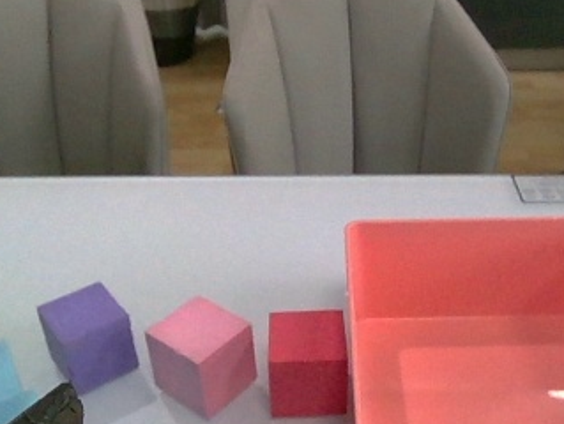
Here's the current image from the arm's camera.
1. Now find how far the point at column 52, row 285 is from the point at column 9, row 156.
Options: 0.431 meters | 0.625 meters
0.625 meters
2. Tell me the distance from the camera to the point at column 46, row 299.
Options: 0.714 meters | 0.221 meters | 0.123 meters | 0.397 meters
0.714 meters
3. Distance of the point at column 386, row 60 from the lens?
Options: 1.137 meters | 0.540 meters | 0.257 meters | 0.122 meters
1.137 meters
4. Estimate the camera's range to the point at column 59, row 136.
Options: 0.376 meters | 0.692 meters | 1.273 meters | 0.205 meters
1.273 meters
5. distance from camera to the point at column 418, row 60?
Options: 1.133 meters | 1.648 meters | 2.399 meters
1.133 meters
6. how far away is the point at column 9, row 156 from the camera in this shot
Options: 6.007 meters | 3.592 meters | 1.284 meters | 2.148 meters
1.284 meters
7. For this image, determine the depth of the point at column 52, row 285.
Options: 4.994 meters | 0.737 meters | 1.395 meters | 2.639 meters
0.737 meters
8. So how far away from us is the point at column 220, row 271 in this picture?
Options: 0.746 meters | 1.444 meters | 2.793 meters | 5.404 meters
0.746 meters
